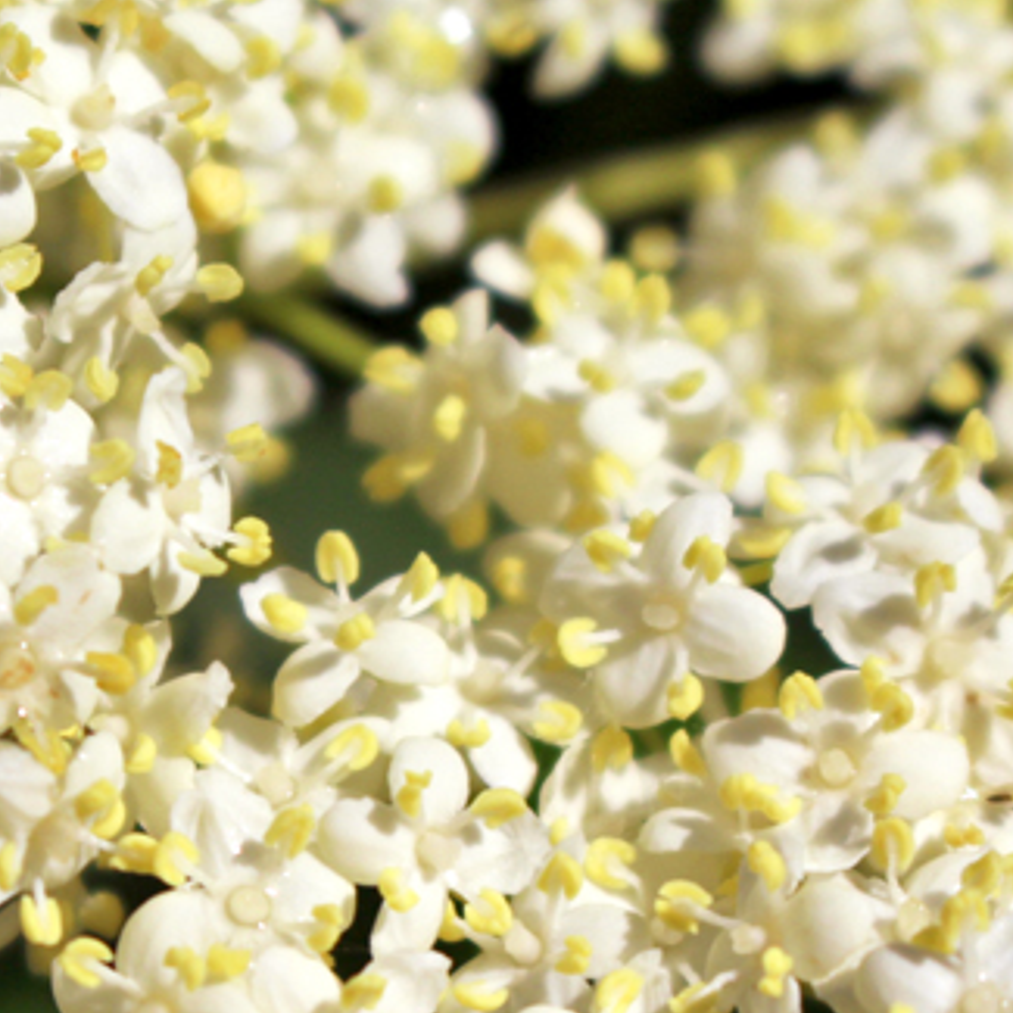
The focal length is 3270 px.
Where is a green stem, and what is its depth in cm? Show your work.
Location: (628, 179)
Edge pixels: (465, 222), (821, 116)
Apparent size = √((821 - 465)² + (222 - 116)²) = 371 px
Physical size ≈ 1.1 cm
Depth = focal length × physical size / apparent size = 3270 × 1.1 / 371 = 9.7 cm
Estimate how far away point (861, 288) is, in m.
0.089
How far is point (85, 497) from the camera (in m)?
0.073
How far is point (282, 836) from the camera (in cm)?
7.2
